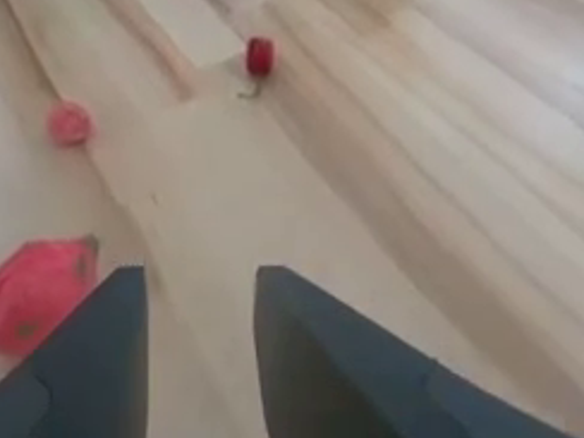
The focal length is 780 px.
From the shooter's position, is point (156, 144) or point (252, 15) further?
point (252, 15)

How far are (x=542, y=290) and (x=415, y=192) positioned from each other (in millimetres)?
84

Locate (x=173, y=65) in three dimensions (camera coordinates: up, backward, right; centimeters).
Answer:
(10.8, -54.1, -8.4)

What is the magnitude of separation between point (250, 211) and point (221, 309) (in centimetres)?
6.8

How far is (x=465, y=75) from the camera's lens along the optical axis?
0.52 m

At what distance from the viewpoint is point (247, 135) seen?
489mm

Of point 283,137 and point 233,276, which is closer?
point 233,276

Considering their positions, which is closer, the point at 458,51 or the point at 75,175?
the point at 75,175

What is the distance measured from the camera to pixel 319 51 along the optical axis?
54.3cm

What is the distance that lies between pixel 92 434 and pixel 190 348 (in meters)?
0.33

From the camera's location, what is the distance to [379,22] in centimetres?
56.3

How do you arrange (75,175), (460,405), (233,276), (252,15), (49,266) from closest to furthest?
1. (460,405)
2. (49,266)
3. (233,276)
4. (75,175)
5. (252,15)

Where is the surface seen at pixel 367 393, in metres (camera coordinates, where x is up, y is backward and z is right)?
(-0.015, -0.073, 0.006)

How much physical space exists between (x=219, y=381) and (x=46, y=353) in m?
0.31

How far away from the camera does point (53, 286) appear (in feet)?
1.19

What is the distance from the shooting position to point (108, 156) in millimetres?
480

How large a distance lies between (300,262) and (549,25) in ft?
0.85

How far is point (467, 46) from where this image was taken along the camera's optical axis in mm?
539

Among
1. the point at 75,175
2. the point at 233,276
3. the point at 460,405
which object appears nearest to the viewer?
the point at 460,405

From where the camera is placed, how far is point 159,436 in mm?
357

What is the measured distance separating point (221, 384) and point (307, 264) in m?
0.08

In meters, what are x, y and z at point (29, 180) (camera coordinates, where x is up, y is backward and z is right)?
(0.023, -0.470, -0.165)

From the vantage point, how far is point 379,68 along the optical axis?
0.53m
